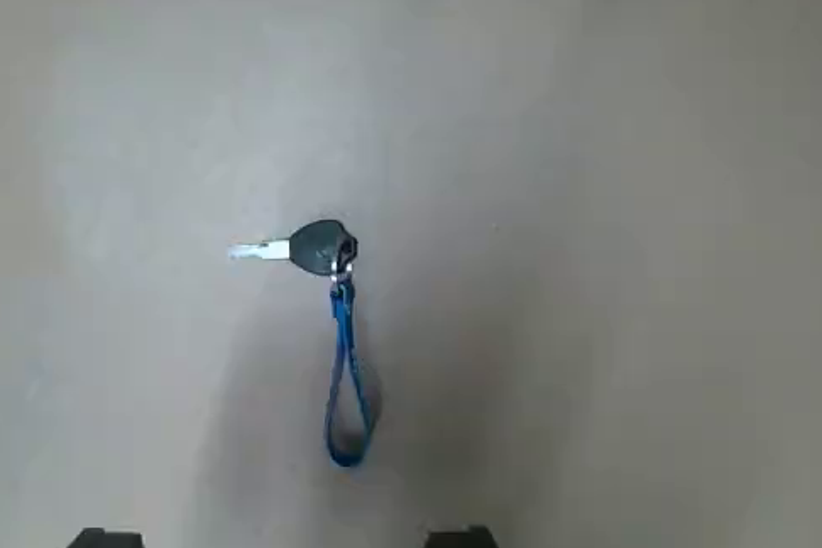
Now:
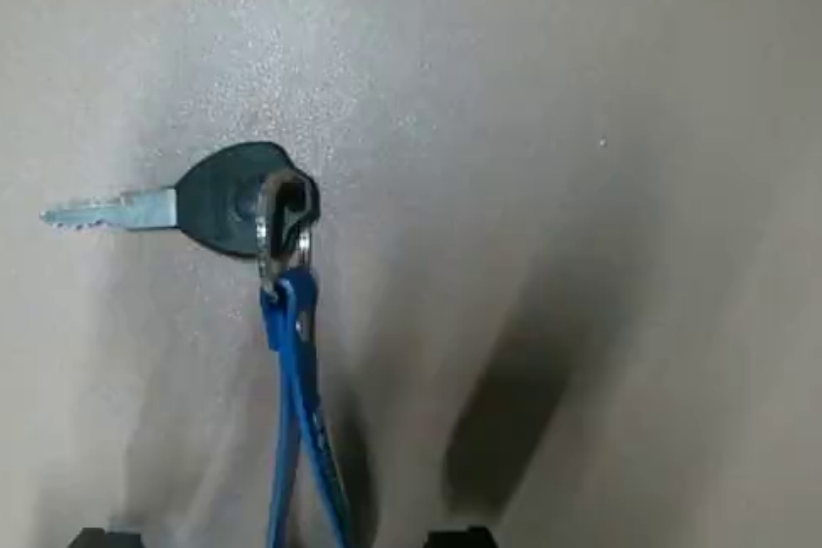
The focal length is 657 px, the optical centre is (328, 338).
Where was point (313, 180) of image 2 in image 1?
[355, 238]
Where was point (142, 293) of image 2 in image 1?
[270, 289]
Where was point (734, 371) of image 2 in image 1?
[558, 337]
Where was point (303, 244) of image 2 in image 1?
[349, 268]
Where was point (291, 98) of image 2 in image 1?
[346, 199]
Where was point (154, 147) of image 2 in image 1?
[280, 220]
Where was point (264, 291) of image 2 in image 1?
[332, 290]
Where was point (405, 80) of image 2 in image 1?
[400, 193]
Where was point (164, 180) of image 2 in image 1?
[284, 235]
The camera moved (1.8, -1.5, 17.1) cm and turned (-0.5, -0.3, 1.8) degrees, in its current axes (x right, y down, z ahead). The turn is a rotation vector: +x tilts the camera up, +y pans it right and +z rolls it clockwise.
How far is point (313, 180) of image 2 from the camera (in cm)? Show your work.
Match in image 1: (355, 238)
Lens distortion: small
Without the rotation = (355, 238) rotated by (0.5, 0.3, -1.8) degrees = (355, 231)
Parallax in y = 231 - 180 = 51 px
Pixels from centre = 231 - 338 = -107 px
Depth = (focal length * move down - pixels from centre * move ahead) / parallax = (657 * (-1.5) - (-107) * 17.1) / 51 = (-985.5 - (-1829.7)) / 51 = 844.2 / 51 = 16.6 cm
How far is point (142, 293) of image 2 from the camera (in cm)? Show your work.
Match in image 1: (270, 289)
Lens distortion: small
Without the rotation = (270, 289) rotated by (0.5, 0.3, -1.8) degrees = (272, 285)
Parallax in x = 272 - 142 = 130 px
Pixels from centre = 272 - 328 = -56 px
Depth = (focal length * move right - pixels from centre * move ahead) / parallax = (657 * 1.8 - (-56) * 17.1) / 130 = (1182.6 - (-957.6)) / 130 = 2140.2 / 130 = 16.5 cm
